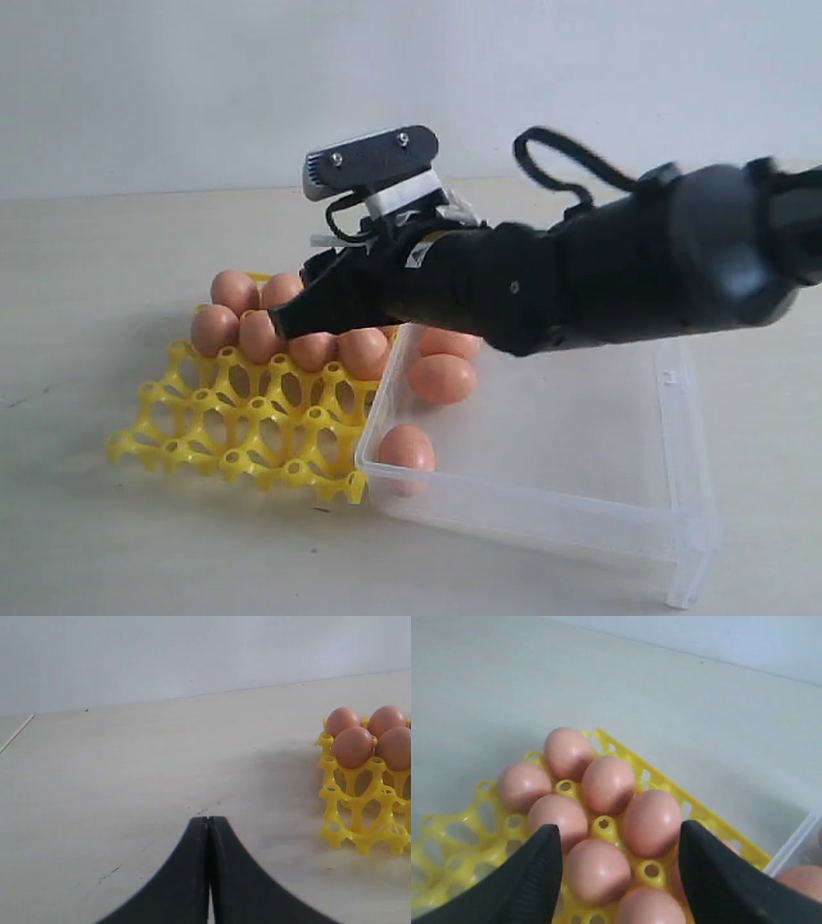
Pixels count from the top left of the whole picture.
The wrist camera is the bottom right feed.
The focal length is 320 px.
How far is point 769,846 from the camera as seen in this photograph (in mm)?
270

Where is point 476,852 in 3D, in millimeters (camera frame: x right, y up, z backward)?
(-104, -71, -237)

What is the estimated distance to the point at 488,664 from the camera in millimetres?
474

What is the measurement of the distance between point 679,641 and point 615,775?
0.988 ft

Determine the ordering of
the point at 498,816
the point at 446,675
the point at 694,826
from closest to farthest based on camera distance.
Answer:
the point at 694,826 → the point at 498,816 → the point at 446,675

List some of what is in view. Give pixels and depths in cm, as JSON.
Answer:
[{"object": "yellow tray", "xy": [449, 840], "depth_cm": 24.4}, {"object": "seated brown eggs", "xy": [651, 820], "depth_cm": 20.9}]

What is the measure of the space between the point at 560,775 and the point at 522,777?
35 millimetres

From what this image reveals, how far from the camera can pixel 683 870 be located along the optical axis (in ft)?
0.374

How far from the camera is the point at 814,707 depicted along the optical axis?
372mm

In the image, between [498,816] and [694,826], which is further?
[498,816]

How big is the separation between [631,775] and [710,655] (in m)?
0.284

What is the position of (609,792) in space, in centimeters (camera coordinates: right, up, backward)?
(-0.5, -2.6, -23.2)

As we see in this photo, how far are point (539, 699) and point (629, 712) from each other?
0.393 ft

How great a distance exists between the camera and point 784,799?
0.977 ft

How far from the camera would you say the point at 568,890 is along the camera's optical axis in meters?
0.201

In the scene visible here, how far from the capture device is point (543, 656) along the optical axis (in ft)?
1.571

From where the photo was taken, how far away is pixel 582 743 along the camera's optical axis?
263mm

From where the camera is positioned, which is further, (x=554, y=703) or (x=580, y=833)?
(x=554, y=703)
